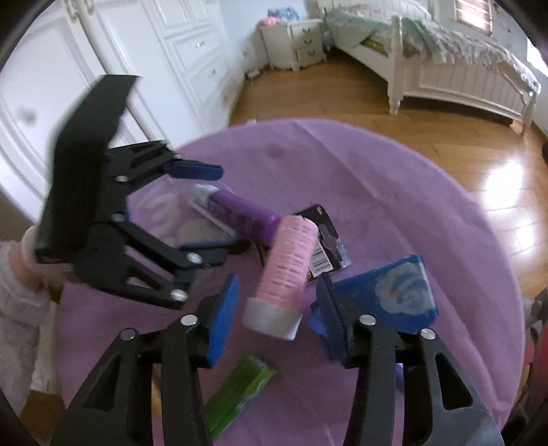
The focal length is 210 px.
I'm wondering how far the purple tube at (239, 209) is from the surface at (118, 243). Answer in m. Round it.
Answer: 0.10 m
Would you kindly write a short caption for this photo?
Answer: A robot gripper reaches over colorful items on a purple-covered table in a bedroom.
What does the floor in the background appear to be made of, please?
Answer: Wood
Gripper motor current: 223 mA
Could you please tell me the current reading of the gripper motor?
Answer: The gripper motor current is 223 mA.
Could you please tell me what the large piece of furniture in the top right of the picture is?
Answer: A white bed
